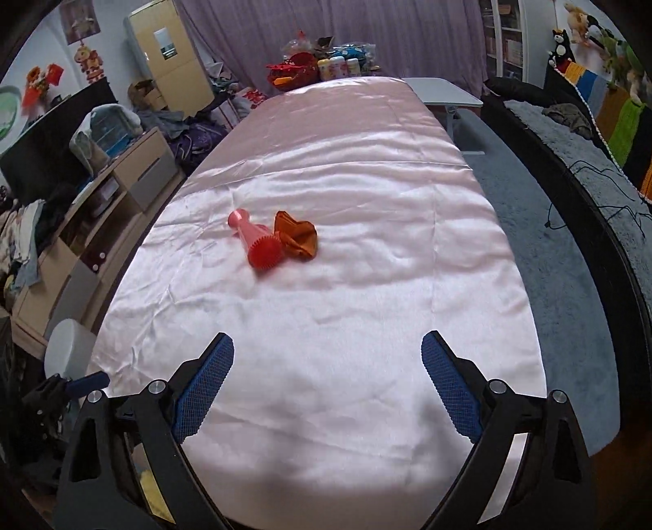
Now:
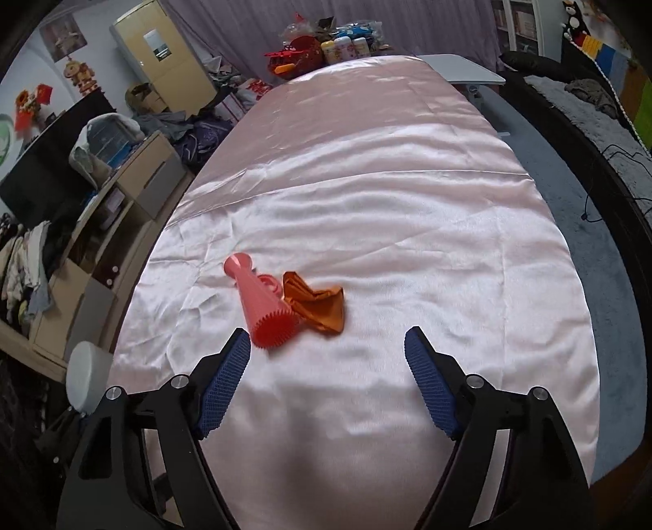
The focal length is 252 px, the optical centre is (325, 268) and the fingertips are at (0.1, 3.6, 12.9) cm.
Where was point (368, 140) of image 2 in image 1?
[346, 141]
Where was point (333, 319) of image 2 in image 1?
[309, 246]
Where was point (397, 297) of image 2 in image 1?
[355, 236]
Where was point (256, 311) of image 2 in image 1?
[253, 238]
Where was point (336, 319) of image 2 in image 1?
[311, 246]
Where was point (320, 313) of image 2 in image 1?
[299, 241]
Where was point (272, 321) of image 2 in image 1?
[264, 243]
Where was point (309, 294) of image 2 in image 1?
[294, 223]
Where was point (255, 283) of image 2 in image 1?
[252, 226]
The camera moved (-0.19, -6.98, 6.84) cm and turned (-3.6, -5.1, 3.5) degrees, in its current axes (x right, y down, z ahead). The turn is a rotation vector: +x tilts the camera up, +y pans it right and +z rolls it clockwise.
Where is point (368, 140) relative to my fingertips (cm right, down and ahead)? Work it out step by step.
Same point in image 1: (346, 141)
Lens distortion: too large to triangulate
Depth by eye ≈ 28.3 cm
Right of the camera ≈ 5.4 cm
Down from the camera ≈ -16.0 cm
Offset = (right, down, depth) - fingertips = (5.4, -16.0, 28.3) - (0.1, 3.6, 12.9) = (5.3, -19.6, 15.4) cm
Between the fingers? no
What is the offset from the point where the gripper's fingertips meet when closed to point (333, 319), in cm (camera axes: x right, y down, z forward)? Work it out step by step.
Same point in image 1: (309, 246)
Lens distortion: small
With the camera's turn undone = (309, 246) rotated by (3.6, 5.1, -3.5) degrees = (330, 230)
Parallax in y = 230 - 319 = -89 px
Pixels from centre = 230 - 268 = -38 px
Depth = (focal length * move down - pixels from centre * move ahead) / parallax = (252 * (-6.98) - (-38) * 6.84) / (-89) = (-1758.96 - (-259.92)) / (-89) = -1499.04 / (-89) = 16.8 cm
Right of the camera = (x - centre x) * depth / focal length = (333 - 325) * 16.8 / 252 = 0.5 cm
Down from the camera = (y - centre y) * depth / focal length = (319 - 268) * 16.8 / 252 = 3.4 cm
Offset = (right, down, depth) - fingertips = (0.5, 3.4, 16.8) - (0.1, 3.6, 12.9) = (0.4, -0.2, 3.9) cm
Between the fingers? no
